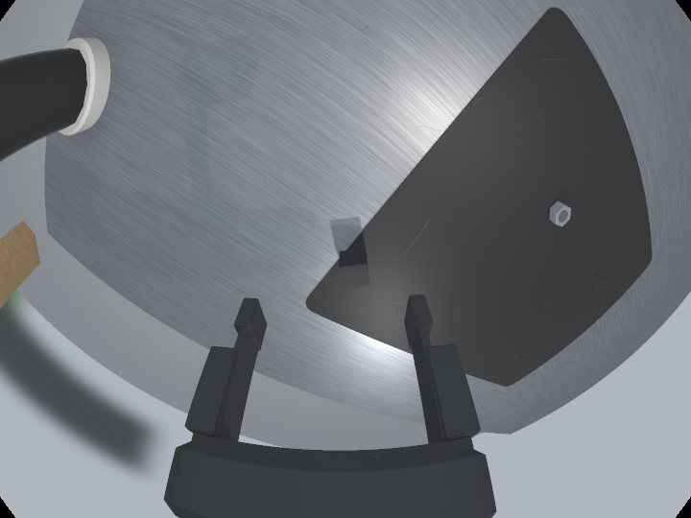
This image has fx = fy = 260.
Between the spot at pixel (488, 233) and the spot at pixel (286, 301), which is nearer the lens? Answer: spot at pixel (488, 233)
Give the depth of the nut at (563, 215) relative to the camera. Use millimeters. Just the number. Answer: 177
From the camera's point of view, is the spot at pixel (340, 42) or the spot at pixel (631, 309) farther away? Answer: spot at pixel (631, 309)
